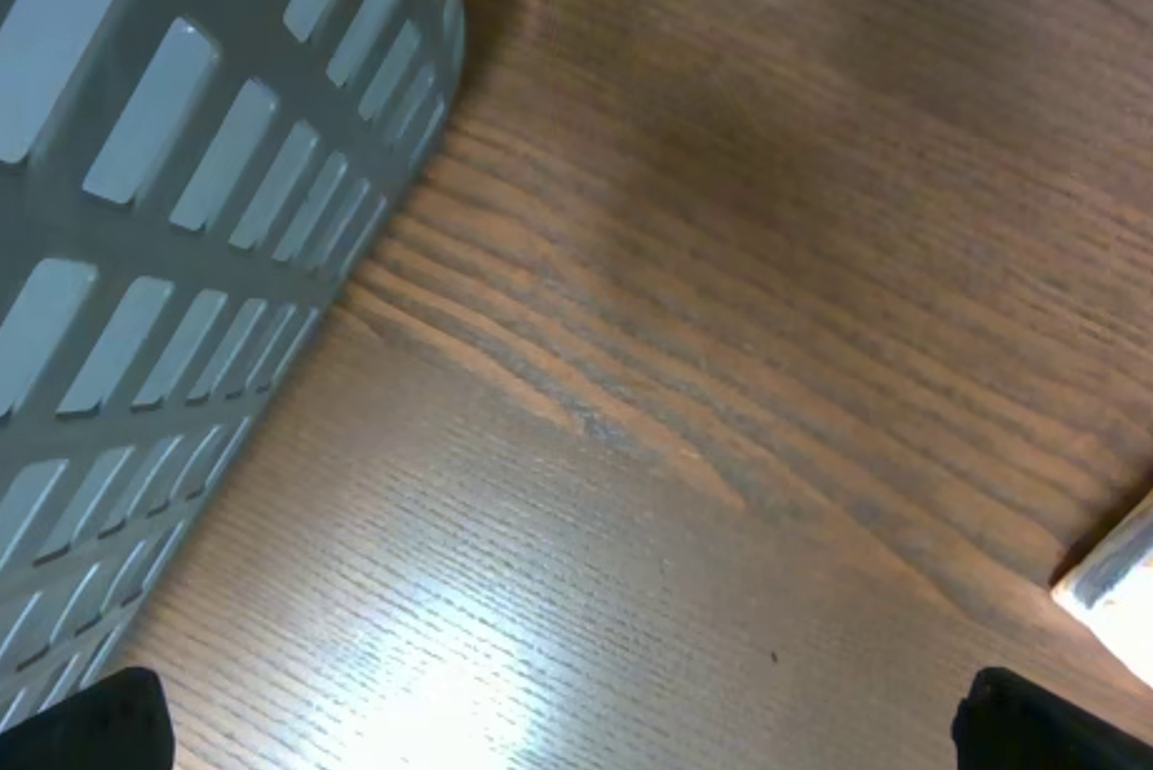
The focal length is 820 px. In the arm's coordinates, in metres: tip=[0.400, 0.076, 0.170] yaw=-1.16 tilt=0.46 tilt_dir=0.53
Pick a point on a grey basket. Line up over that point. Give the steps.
Grey basket: at (83, 166)
Where the gripper would land: (582, 531)
Gap right in the image ≈ -0.061 m
Gap up in the image ≈ 0.066 m
Image right, in the arm's axes = (cos(yaw), sin(yaw)) = (cos(-1.16), sin(-1.16)) = (0.399, -0.917)
Image up, in the arm's axes = (-sin(yaw), cos(yaw)) = (0.917, 0.399)
Move = gap right × image right + gap up × image up = -0.061 × (0.399, -0.917) + 0.066 × (0.917, 0.399) = (0.036, 0.082) m
New position = tip + move = (0.400, 0.076) + (0.036, 0.082) = (0.436, 0.158) m
Length of the move = √(0.036² + 0.082²) = 0.090 m
Lined up to begin with (within 0.02 m)? 0.090 ≥ 0.02, so no
